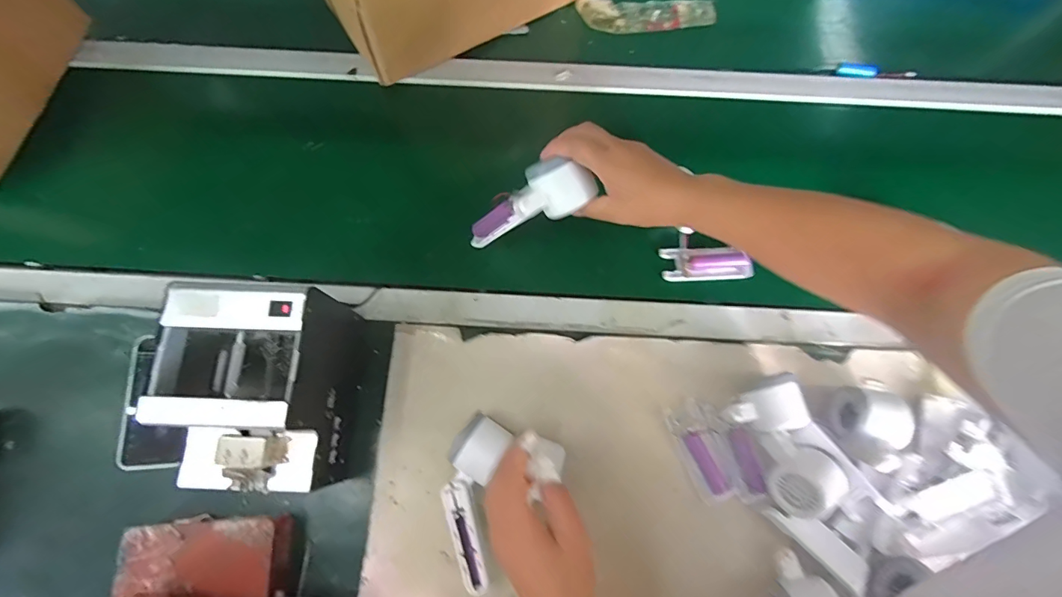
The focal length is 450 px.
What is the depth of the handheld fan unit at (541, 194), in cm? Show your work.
Endpoints: (471, 229), (597, 182)
Real size ≈ 13.8 cm
Size in pixels = √((597 − 471)² + (229 − 182)²) = 134 px
Depth = focal length × real size / size in pixels = 450 × 13.8 / 134 = 46.3 cm
